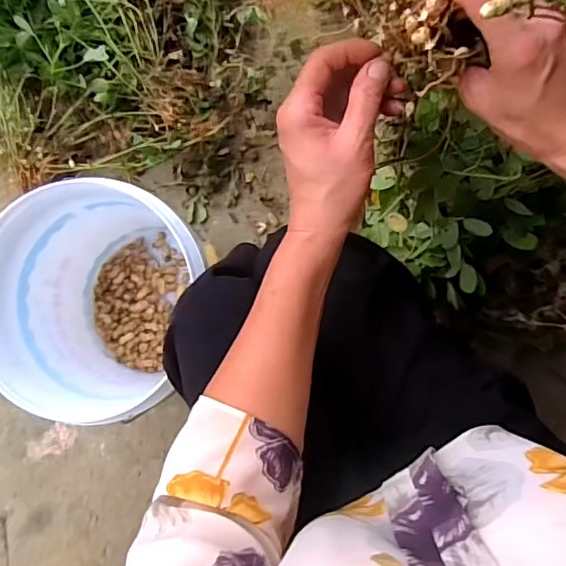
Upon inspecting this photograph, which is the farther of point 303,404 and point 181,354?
point 181,354

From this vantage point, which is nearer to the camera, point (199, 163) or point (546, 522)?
point (546, 522)

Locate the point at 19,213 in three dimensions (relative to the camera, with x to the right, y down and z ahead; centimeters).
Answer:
(-35.2, -9.2, 69.7)

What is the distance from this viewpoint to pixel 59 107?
100.4cm

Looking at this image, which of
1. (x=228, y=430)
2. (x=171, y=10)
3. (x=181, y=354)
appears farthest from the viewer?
(x=171, y=10)

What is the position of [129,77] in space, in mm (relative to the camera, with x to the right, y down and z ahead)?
(-274, -367, 940)

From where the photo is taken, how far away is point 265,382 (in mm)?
373

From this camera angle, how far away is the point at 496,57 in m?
0.35

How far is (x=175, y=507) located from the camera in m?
0.35

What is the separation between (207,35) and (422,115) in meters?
0.55

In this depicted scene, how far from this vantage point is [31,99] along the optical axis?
1.01 metres

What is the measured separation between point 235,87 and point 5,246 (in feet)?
1.45

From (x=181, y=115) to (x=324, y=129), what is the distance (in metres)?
0.61

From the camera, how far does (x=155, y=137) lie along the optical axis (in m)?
0.99

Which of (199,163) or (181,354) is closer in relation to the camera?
(181,354)

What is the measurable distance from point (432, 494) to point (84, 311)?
0.73 m

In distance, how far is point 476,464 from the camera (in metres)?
0.39

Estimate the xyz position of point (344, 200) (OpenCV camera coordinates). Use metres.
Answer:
(0.042, -0.057, 0.372)

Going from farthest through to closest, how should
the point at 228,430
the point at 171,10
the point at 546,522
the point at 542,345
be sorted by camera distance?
the point at 171,10 → the point at 542,345 → the point at 228,430 → the point at 546,522

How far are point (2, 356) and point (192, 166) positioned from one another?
0.48 meters

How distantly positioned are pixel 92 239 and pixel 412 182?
25.87 inches

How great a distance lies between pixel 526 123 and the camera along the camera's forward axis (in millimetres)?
367

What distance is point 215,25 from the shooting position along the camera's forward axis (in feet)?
3.10
